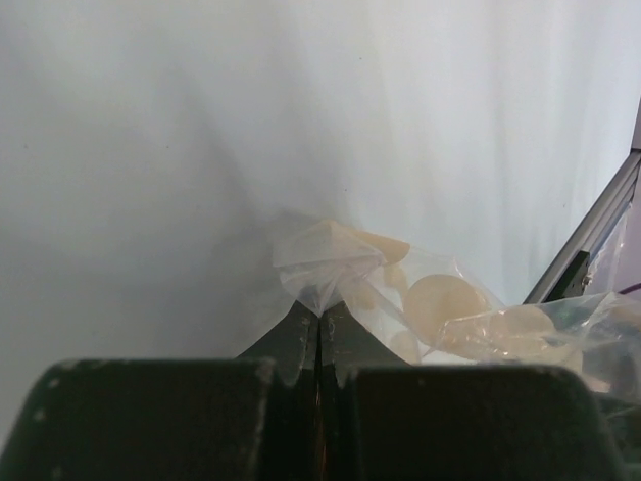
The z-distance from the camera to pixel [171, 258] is 0.11 m.
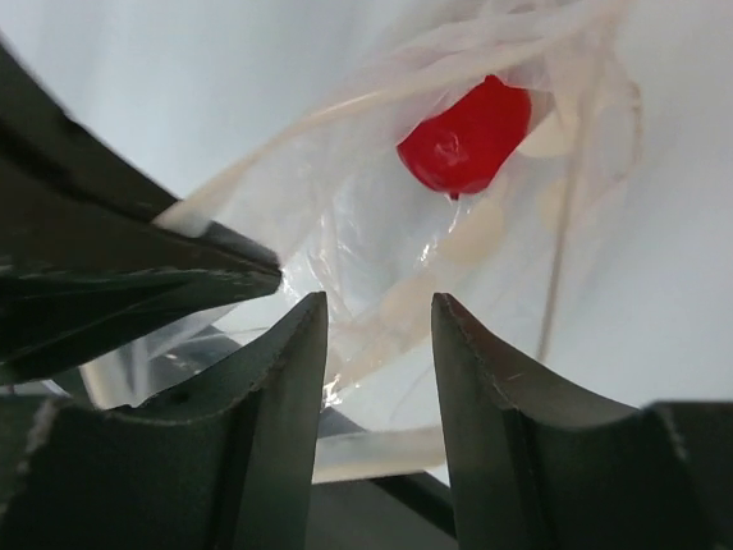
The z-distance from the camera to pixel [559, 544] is 0.06 m.
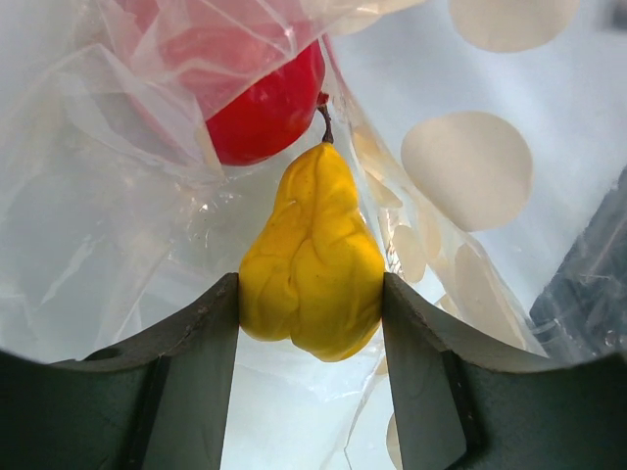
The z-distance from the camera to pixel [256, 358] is 0.20 m.
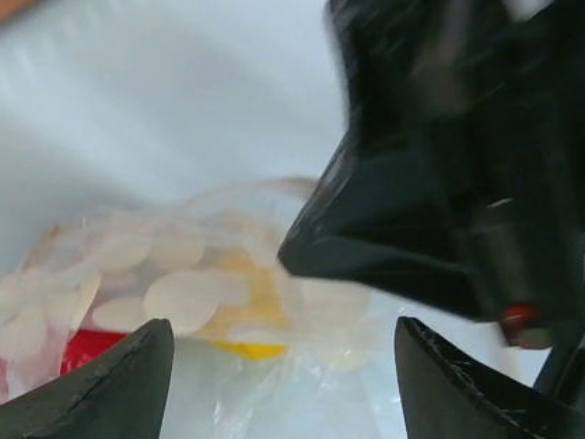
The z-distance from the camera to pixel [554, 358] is 0.37 m.
